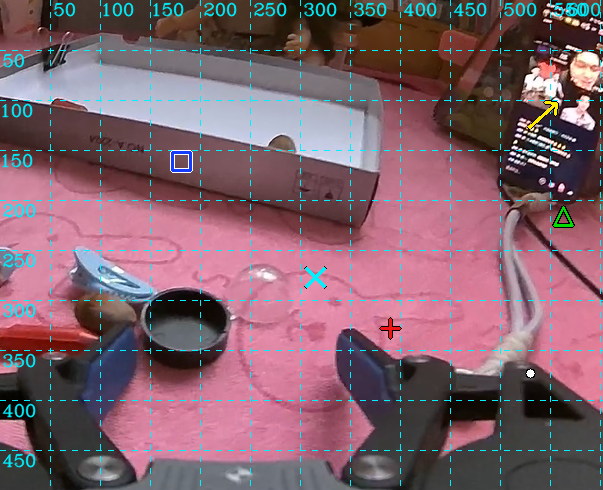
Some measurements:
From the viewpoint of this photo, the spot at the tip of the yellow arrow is 13.3 in away.
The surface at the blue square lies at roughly 10.2 in from the camera.
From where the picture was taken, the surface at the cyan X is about 8.8 in away.
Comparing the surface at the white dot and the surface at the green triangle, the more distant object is the surface at the green triangle.
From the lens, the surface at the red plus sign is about 8.1 in away.
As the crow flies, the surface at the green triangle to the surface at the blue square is 11.7 in.
